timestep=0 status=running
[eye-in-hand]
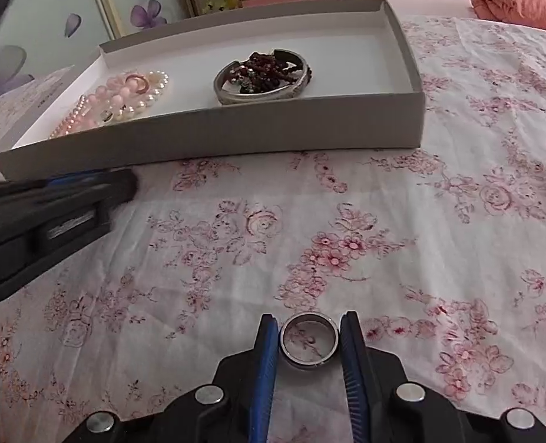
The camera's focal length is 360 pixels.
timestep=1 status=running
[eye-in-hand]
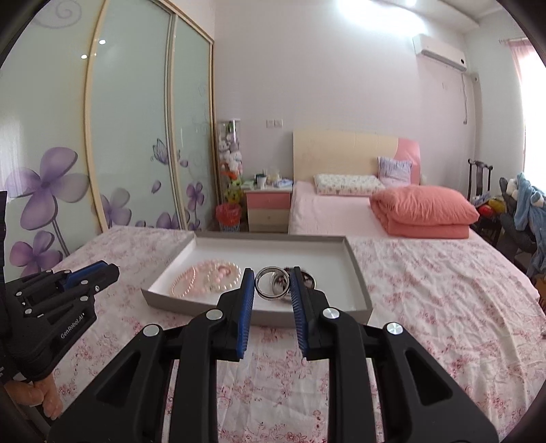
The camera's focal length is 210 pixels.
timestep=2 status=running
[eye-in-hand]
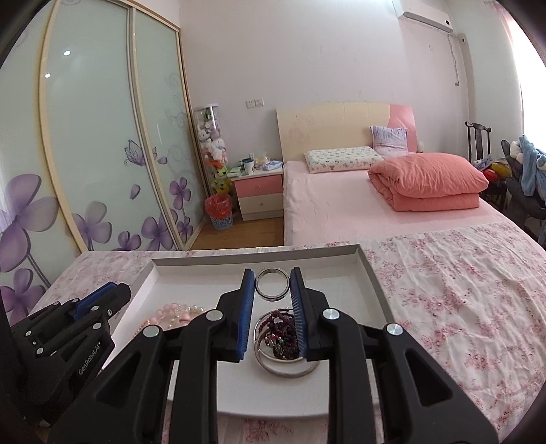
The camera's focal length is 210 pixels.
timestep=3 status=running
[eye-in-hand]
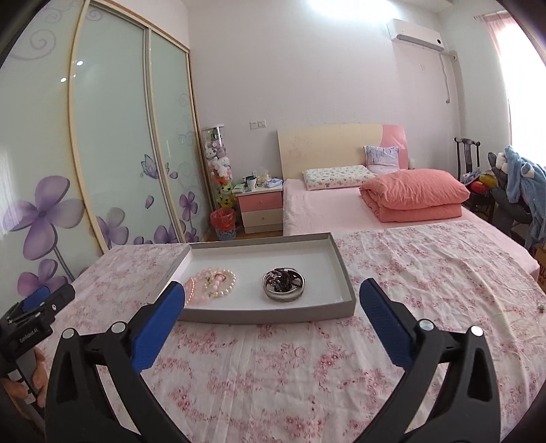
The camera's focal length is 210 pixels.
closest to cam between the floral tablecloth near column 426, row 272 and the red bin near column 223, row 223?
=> the floral tablecloth
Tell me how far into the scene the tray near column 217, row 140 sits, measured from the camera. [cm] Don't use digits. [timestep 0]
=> twenty centimetres
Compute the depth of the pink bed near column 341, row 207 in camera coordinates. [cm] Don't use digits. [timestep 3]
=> one hundred forty-two centimetres
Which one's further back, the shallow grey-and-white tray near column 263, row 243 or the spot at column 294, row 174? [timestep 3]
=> the spot at column 294, row 174
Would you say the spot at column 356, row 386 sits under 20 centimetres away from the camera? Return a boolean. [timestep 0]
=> true
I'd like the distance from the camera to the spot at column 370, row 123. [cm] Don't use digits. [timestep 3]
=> two hundred one centimetres
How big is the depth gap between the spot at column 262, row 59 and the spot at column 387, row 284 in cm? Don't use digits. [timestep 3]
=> one hundred fifty-two centimetres
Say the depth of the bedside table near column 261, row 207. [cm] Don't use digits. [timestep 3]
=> two hundred twelve centimetres
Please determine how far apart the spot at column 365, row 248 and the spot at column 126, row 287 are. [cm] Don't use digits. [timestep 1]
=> fifty centimetres
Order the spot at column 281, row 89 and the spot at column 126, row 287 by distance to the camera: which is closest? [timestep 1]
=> the spot at column 126, row 287
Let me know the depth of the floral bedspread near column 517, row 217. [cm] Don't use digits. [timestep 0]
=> fourteen centimetres
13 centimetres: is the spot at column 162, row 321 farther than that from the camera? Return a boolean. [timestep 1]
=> true
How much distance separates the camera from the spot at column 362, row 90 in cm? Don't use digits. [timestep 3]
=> one hundred eighty-eight centimetres
